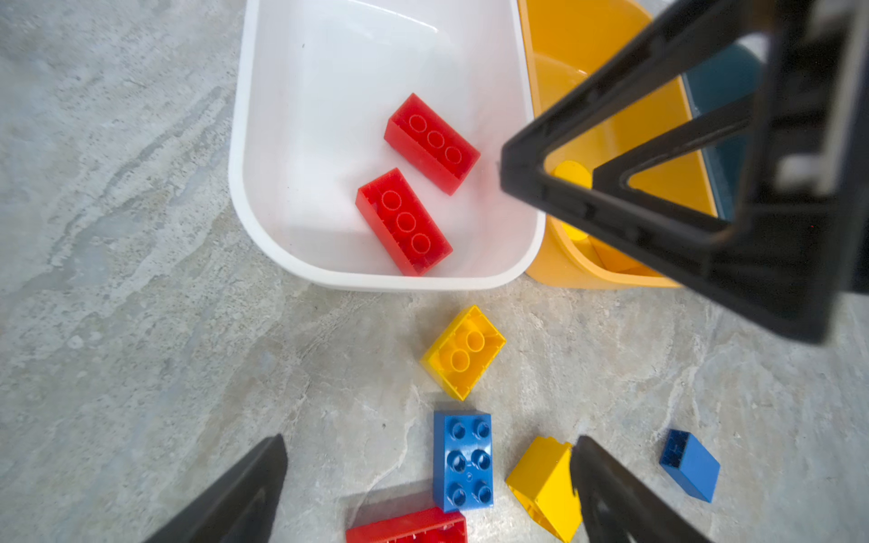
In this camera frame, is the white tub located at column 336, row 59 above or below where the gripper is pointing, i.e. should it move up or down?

Up, as the camera sees it.

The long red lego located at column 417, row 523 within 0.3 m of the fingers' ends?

yes

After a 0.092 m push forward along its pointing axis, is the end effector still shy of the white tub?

yes

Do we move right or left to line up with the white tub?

Hmm, left.

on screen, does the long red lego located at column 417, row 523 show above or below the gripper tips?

In the camera image, the long red lego located at column 417, row 523 is below the gripper tips.

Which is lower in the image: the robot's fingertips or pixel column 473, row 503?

In the image, pixel column 473, row 503 appears lower than the robot's fingertips.

